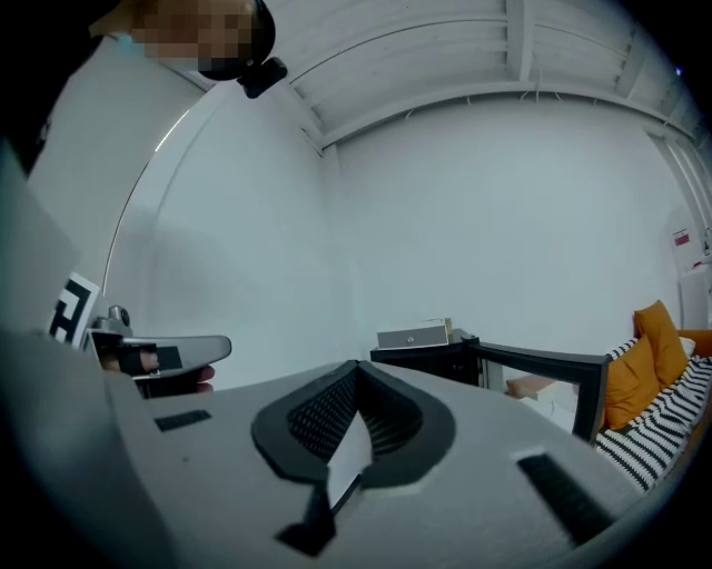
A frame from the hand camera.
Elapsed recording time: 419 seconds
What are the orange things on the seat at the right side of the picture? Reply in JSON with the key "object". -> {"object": "cushions"}
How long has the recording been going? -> 419 seconds
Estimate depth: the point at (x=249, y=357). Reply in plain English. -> Measured from the camera, the point at (x=249, y=357) is 48.9 cm away.
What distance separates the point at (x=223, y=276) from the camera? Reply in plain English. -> The distance between the lens and the point at (x=223, y=276) is 47.2 cm.
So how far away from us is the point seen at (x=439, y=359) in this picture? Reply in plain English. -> The estimated depth of the point seen at (x=439, y=359) from the camera is 52.1 cm.
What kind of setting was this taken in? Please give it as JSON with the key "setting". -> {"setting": "indoor room with white walls and a white beamed ceiling"}
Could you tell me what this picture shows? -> It is a fisheye view of a white-walled room, with gripper parts in the foreground, a hand at the left, a dark piece of furniture with a box on it, and a seat with orange cushions at the right.
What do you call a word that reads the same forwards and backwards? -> A word that reads the same in both directions is called a palindrome.
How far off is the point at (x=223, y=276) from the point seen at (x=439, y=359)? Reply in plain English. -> In the real scene, the point seen at (x=439, y=359) and the point at (x=223, y=276) are separated by 79.0 cm, point to point.
